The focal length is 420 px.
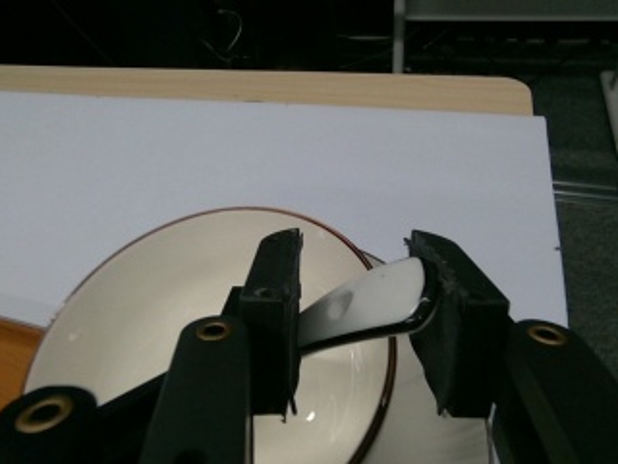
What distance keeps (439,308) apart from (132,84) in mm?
468

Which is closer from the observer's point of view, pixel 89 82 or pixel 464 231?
pixel 464 231

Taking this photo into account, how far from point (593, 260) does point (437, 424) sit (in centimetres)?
110.5

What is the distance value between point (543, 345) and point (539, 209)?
20.3 centimetres

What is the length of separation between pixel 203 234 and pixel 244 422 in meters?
0.119

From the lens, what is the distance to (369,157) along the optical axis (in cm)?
29.1

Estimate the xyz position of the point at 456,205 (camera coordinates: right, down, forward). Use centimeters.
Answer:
(8.8, -1.5, 24.9)

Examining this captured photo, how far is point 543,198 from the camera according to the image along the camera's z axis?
24.6 centimetres

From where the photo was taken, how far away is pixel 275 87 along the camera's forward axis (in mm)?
415

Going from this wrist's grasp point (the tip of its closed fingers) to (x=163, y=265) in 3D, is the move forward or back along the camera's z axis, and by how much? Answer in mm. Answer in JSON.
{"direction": "forward", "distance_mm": 49}

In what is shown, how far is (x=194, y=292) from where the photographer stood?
0.167 m

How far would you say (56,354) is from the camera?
135mm

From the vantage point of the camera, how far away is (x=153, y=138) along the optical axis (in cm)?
34.2

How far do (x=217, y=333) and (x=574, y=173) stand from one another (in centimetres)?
145.5

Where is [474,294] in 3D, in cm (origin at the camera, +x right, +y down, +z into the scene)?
(2.9, 1.1, 7.3)

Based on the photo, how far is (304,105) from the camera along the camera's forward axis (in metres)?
0.347

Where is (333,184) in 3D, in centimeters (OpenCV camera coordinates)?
(1.6, -3.1, 27.7)

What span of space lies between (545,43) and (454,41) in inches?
14.53

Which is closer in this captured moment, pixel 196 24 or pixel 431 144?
pixel 431 144

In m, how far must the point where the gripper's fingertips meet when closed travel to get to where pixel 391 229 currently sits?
0.137

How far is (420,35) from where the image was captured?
71.54 inches

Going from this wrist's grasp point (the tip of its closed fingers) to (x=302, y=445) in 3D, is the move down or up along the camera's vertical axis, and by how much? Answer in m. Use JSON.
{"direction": "down", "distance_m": 0.074}

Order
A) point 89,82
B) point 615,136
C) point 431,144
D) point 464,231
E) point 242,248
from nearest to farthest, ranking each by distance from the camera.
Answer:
point 242,248
point 464,231
point 431,144
point 89,82
point 615,136

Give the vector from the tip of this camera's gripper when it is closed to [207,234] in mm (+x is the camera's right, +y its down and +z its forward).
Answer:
(-49, -7, 51)

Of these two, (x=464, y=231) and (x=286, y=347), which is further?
(x=464, y=231)

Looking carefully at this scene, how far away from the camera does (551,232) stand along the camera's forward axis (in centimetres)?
22.8

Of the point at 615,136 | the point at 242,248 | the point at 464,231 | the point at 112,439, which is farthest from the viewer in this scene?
the point at 615,136
